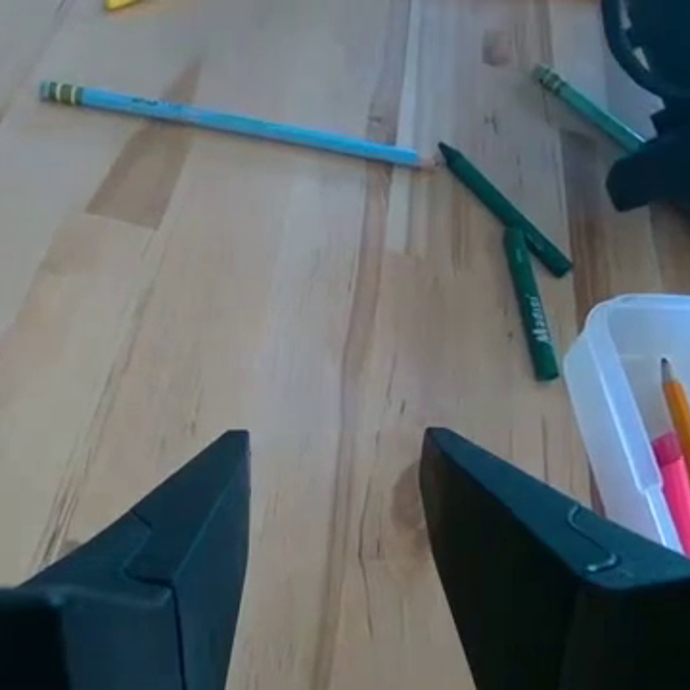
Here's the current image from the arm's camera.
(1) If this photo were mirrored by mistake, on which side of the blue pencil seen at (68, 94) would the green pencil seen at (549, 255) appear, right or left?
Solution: left
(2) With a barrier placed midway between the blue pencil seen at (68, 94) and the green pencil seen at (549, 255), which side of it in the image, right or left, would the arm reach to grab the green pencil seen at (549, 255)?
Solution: right
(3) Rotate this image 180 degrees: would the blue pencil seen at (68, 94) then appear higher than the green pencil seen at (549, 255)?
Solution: no
